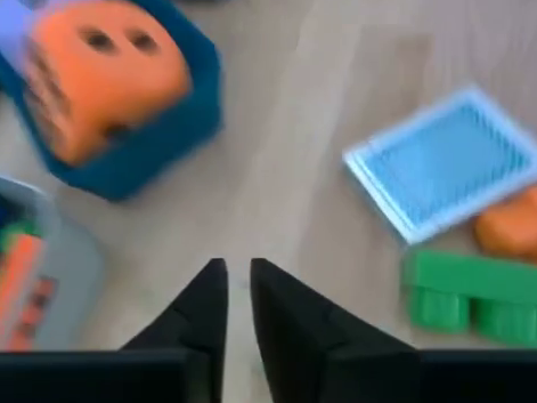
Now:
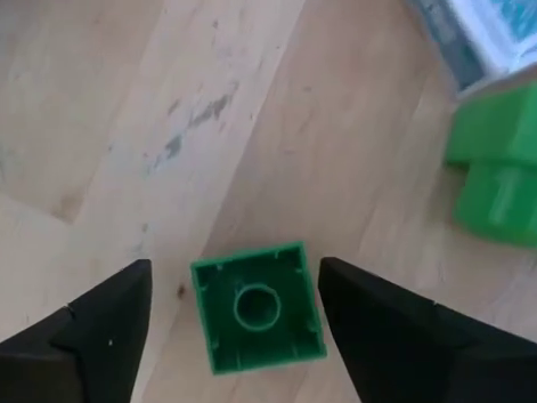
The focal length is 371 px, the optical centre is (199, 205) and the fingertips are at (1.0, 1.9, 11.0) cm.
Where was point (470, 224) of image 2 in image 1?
[415, 322]
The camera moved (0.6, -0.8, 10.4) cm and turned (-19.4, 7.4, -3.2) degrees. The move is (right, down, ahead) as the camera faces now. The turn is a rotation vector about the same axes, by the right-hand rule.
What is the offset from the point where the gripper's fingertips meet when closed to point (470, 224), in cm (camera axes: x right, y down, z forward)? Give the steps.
In image 1: (415, 322)
Lens distortion: small
Without the rotation = (415, 322) rotated by (19.4, -7.4, 3.2) degrees = (344, 199)
Parallax in x = 344 - 470 = -126 px
Pixels from centre = 344 - 199 = 145 px
Depth = (focal length · move right - pixels from centre · move ahead) / parallax = (371 · 0.6 - 145 · 10.4) / (-126) = (222.6 - 1508) / (-126) = -1285.4 / (-126) = 10.2 cm
Right of the camera ≈ 7.6 cm
Down from the camera ≈ 0.5 cm
Offset = (right, down, depth) - fingertips = (7.6, 0.5, 10.2) - (1.0, 1.9, 11.0) = (6.6, -1.4, -0.8) cm
If I closed now, would that point be between the fingertips? no
